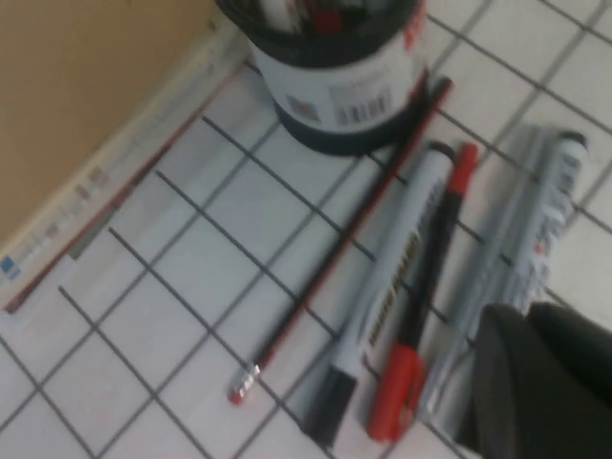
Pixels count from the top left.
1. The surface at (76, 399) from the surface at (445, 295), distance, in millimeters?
about 182 mm
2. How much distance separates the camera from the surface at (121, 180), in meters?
about 0.310 m
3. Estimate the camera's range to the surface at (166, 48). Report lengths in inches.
about 11.5 in
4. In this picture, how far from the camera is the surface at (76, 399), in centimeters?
about 28.1 cm
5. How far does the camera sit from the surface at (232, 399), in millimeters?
about 266 mm
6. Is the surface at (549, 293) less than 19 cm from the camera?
no
